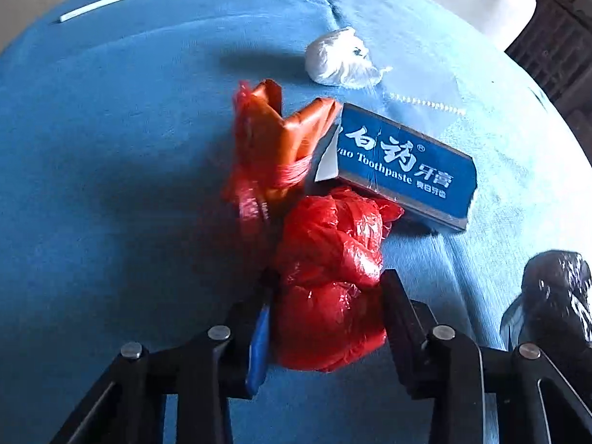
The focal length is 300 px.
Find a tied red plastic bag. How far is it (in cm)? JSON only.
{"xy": [332, 281], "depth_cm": 10.7}
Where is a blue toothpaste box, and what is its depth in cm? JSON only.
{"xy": [404, 170], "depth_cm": 15.4}
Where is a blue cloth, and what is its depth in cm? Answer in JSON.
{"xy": [86, 184], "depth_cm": 13.0}
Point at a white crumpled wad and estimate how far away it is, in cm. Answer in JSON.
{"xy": [339, 63], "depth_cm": 20.6}
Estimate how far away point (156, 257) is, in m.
0.128
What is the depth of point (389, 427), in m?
0.118
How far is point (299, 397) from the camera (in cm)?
11.6
